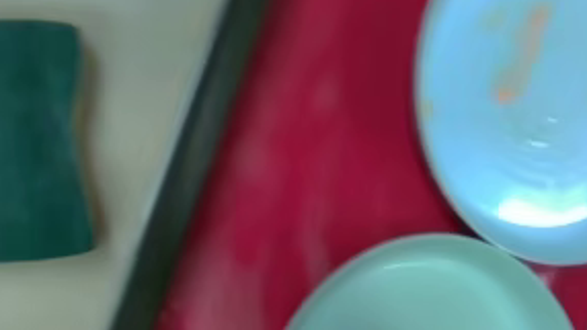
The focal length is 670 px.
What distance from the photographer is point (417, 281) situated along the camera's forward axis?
0.328 m

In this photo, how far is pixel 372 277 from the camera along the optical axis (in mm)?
318

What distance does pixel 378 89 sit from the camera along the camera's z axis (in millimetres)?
328

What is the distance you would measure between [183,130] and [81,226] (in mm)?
65

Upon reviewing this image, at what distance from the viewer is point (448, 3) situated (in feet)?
1.073

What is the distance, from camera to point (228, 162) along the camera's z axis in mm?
299

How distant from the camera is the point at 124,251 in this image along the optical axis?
0.280 m

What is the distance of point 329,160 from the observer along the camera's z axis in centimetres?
31.8

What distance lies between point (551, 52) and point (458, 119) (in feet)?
0.203

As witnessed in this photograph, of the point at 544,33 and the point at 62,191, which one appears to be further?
the point at 544,33

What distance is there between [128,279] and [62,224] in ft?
0.154

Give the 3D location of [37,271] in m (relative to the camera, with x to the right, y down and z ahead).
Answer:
(-0.107, 0.044, 0.267)

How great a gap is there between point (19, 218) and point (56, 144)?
31 mm

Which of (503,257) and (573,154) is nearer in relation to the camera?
(503,257)

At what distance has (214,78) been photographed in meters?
0.286

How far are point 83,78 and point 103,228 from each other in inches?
2.49

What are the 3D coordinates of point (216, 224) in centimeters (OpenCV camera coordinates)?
(-3.5, 2.7, 29.6)

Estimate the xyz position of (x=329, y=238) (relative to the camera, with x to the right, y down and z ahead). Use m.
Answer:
(0.016, 0.036, 0.317)

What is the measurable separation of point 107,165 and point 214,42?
2.79 inches

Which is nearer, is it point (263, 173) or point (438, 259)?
point (263, 173)

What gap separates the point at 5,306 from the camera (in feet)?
0.859

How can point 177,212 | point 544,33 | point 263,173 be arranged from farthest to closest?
point 544,33
point 263,173
point 177,212

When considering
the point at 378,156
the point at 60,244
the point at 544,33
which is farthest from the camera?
the point at 544,33
